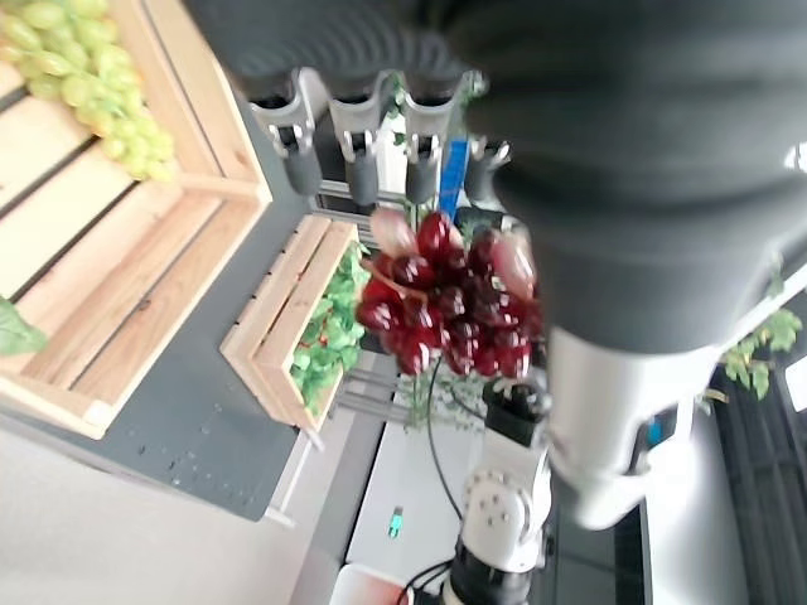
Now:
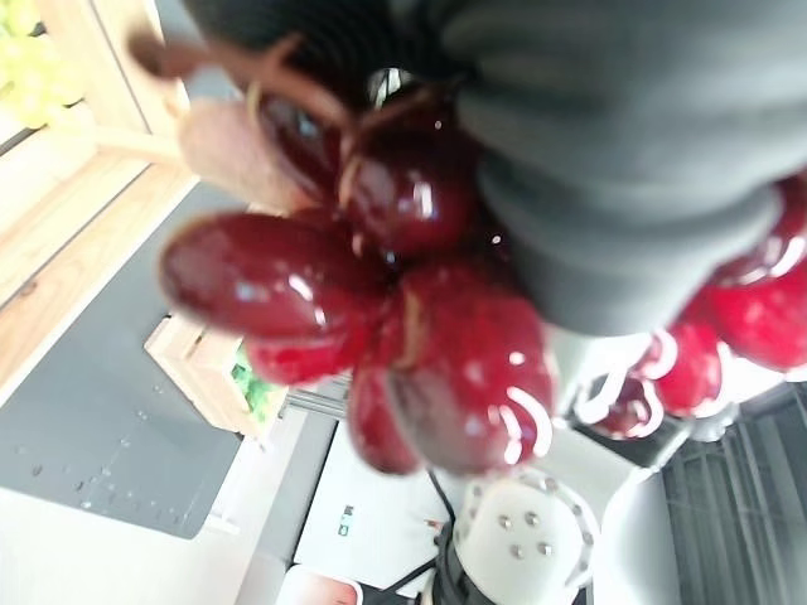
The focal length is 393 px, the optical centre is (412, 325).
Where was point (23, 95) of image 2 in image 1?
[133, 156]
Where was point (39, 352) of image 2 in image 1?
[155, 351]
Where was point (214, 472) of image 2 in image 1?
[275, 461]
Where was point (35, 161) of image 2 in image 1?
[141, 206]
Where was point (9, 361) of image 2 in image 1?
[134, 358]
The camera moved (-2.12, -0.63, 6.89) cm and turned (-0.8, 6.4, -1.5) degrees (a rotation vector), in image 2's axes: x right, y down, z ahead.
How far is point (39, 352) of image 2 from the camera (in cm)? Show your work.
Same point in image 1: (155, 351)
Lens distortion: small
With the camera's turn undone = (155, 351) rotated by (0.8, -6.4, 1.5) degrees = (87, 340)
Disparity in x = 87 - 39 = 48 px
Pixels from centre = 87 - 412 = -325 px
Depth = (focal length * move right - pixels from centre * move ahead) / disparity = (393 * (-2.12) - (-325) * 6.89) / 48 = (-833.16 - (-2239.25)) / 48 = 1406.09 / 48 = 29.3 cm
